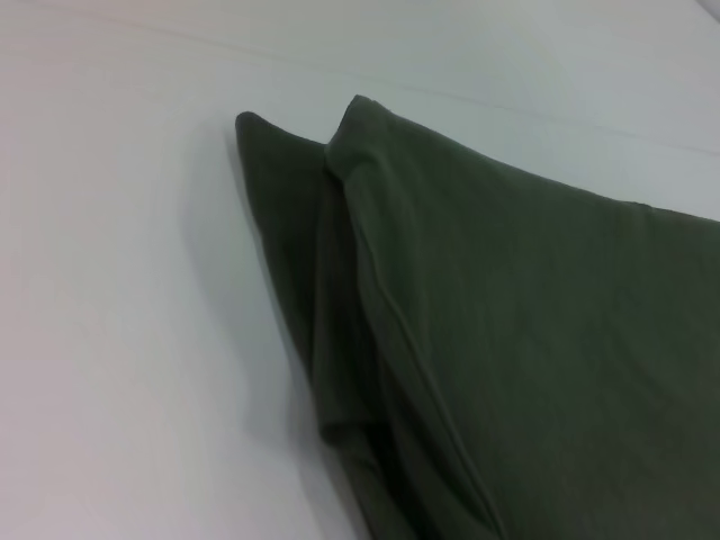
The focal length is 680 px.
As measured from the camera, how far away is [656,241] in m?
0.405

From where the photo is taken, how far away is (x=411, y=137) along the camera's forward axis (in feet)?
1.044

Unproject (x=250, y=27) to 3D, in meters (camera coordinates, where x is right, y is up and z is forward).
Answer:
(-0.056, 0.136, 0.379)

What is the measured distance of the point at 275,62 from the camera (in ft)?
1.201

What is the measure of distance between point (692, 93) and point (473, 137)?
383 mm

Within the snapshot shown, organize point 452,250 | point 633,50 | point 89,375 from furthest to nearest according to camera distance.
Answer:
point 633,50, point 452,250, point 89,375

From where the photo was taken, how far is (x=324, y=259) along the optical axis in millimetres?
264

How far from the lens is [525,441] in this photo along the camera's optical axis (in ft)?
0.825

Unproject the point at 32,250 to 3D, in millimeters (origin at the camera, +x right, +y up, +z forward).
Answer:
(-102, 8, 220)

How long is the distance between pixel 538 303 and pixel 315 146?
125mm

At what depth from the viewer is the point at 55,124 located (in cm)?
26.2

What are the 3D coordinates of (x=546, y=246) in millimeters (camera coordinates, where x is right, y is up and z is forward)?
(98, 14, 347)

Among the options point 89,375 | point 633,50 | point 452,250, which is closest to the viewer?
point 89,375

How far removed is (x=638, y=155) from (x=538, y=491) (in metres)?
0.341

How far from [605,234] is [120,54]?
10.50 inches

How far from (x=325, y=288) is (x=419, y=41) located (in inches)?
10.81

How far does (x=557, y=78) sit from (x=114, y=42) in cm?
35.2

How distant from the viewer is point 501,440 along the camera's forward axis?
24.6 centimetres

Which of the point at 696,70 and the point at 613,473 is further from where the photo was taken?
the point at 696,70

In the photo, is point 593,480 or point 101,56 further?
point 101,56

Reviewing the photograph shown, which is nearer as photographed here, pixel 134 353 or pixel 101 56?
pixel 134 353

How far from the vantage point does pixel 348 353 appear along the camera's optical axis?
24.1 centimetres

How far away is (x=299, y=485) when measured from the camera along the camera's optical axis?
205mm
